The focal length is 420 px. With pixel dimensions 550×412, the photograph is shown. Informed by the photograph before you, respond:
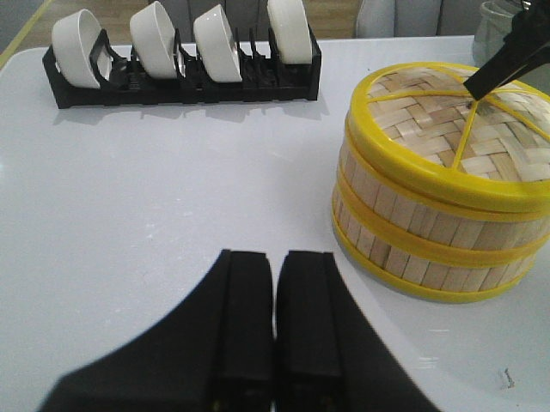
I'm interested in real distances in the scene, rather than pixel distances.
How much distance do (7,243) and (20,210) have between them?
4.9 centimetres

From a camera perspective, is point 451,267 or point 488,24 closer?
point 451,267

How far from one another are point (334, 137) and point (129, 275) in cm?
34.2

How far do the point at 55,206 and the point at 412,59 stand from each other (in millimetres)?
665

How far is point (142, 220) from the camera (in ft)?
1.579

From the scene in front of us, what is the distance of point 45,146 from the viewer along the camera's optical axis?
1.899 ft

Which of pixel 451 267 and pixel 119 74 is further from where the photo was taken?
pixel 119 74

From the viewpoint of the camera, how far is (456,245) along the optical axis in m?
0.361

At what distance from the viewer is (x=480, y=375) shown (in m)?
0.360

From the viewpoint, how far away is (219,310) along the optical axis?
0.086 metres

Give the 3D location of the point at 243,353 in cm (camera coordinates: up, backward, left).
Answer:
(-3.1, -7.8, 0.6)

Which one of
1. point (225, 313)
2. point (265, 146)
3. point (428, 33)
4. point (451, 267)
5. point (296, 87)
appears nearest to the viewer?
point (225, 313)

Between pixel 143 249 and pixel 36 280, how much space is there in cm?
10.3

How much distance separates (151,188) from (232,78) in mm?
230

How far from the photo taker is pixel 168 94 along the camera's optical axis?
25.77 inches

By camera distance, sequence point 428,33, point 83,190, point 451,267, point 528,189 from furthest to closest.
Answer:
point 428,33 > point 83,190 > point 451,267 > point 528,189

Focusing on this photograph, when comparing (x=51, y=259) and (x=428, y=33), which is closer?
(x=51, y=259)

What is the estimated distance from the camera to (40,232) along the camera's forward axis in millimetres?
464

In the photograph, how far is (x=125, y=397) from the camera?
0.201 feet

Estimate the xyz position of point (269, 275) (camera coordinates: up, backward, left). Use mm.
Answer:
(-22, -103, 2)

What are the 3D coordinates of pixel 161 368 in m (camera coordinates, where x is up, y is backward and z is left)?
(-0.029, -0.068, 0.018)

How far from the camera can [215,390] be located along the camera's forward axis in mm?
73

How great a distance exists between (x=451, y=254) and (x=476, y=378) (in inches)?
4.12
